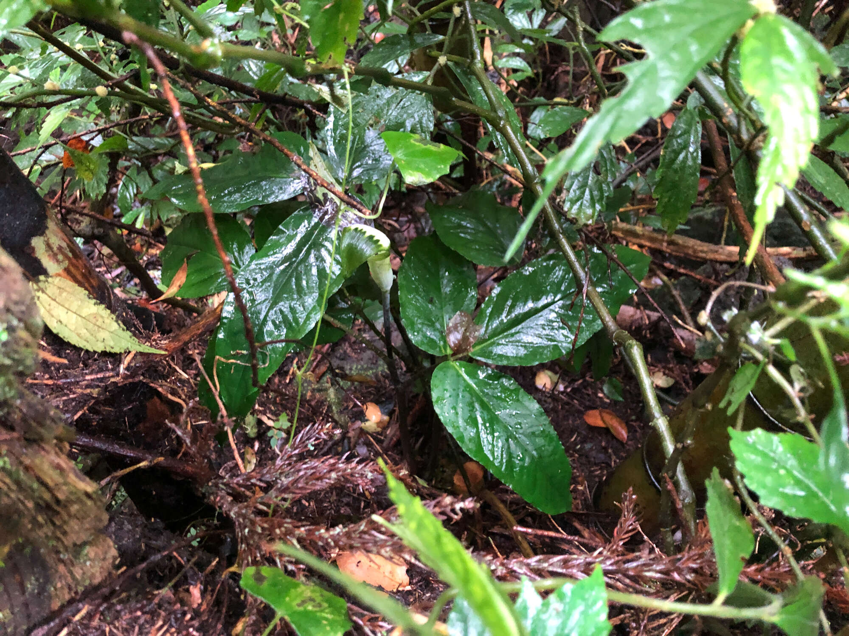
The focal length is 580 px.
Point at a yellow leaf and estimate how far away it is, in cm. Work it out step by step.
Position in the image: (81, 318)
Opposite edges: (30, 284), (164, 352)
Apparent size = sqrt((164 - 30)^2 + (352 - 284)^2) = 150 px
Actual size ≈ 9.1 cm
Depth = focal length * actual size / apparent size = 580 * 9.1 / 150 = 35.2 cm
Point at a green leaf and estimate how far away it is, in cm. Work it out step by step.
Position in the image: (781, 105)
Opposite edges: (749, 263), (786, 18)
Apparent size = sqrt((786 - 749)^2 + (263 - 18)^2) = 248 px
Actual size ≈ 8.8 cm
Depth = focal length * actual size / apparent size = 580 * 8.8 / 248 = 20.6 cm
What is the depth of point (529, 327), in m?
0.504
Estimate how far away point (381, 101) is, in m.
0.453
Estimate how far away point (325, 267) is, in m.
0.428
